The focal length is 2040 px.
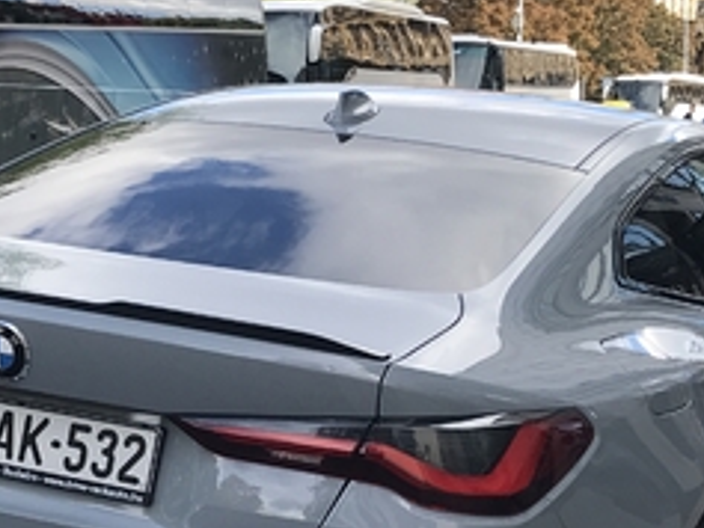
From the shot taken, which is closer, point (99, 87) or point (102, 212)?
point (102, 212)

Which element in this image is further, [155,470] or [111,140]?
[111,140]

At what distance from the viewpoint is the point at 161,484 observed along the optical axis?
3372 mm

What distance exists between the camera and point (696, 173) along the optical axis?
15.8ft

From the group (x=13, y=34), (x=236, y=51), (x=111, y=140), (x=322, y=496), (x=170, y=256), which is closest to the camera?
(x=322, y=496)

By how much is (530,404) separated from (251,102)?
168 cm

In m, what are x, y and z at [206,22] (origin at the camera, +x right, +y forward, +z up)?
(-1.95, 27.51, 3.23)

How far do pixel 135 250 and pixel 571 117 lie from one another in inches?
48.6

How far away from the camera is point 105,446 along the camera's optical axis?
3427mm

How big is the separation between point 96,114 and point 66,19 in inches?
54.5

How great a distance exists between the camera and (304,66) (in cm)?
3627

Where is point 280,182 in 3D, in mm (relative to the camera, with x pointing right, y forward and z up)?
(-149, 4282, 170)

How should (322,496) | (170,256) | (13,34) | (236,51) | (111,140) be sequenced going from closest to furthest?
(322,496) → (170,256) → (111,140) → (13,34) → (236,51)

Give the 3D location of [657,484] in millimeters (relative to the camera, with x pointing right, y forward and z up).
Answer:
(556, 3739, -403)

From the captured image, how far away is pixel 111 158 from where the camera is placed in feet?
15.0

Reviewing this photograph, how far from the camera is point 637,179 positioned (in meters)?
4.41

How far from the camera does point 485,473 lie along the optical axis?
10.8ft

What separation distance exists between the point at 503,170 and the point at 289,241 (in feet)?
1.86

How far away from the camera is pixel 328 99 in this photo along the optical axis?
478cm

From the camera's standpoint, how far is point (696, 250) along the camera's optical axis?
4.62 metres

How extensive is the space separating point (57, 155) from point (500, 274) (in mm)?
1366

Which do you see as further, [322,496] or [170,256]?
[170,256]

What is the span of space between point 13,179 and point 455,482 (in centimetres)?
173
